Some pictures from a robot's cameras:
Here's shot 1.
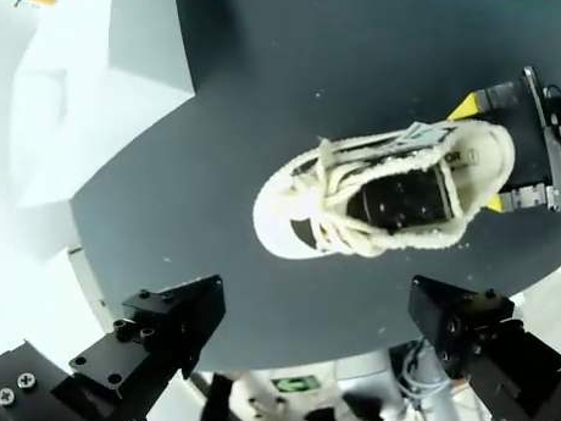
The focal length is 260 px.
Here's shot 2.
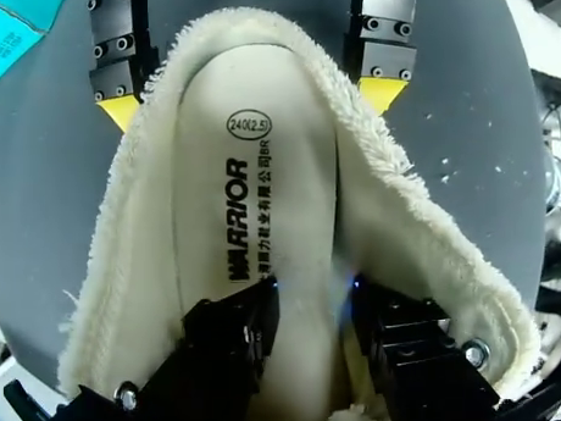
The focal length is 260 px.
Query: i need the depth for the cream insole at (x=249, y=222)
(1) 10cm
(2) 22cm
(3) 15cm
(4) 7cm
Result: (1)
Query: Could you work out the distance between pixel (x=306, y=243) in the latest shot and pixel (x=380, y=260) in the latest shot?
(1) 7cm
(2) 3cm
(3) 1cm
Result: (2)
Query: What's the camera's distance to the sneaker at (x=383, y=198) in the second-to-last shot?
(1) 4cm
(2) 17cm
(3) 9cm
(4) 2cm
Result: (2)
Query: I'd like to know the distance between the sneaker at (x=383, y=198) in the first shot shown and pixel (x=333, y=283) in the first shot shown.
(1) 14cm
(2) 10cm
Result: (1)
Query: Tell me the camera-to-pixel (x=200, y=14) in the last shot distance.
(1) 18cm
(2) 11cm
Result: (2)
